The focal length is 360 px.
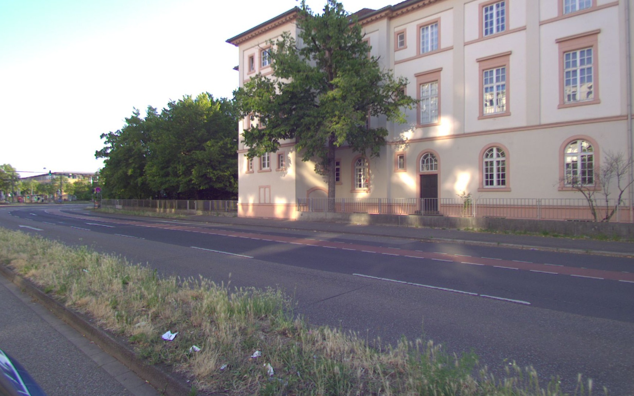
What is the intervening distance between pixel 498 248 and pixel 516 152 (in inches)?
345

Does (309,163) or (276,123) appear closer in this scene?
(276,123)

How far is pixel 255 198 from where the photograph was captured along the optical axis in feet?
82.6

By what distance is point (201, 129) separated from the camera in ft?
110

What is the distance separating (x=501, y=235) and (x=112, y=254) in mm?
13251

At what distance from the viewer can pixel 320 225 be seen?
20.1 meters

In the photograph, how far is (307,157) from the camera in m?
23.6

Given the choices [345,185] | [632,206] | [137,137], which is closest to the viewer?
[632,206]

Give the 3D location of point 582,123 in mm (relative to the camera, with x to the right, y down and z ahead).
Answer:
(11953, -3252, 16832)

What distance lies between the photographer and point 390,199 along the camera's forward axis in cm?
2304

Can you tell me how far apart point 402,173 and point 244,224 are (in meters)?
10.0

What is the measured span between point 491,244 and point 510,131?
8672mm

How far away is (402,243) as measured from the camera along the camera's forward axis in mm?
12943

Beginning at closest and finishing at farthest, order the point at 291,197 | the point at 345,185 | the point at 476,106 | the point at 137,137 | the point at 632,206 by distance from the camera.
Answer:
the point at 632,206, the point at 476,106, the point at 291,197, the point at 345,185, the point at 137,137

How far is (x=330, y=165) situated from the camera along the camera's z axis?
2222 centimetres

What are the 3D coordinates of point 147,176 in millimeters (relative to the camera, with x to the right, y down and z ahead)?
(-16299, -1986, 34344)

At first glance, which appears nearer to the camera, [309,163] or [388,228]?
[388,228]

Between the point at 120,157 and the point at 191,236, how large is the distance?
2490 centimetres

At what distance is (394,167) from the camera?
902 inches

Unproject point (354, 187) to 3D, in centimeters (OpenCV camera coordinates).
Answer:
(248, -65, 2446)

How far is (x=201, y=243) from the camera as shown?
39.3ft

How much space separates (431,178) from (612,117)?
27.6 feet
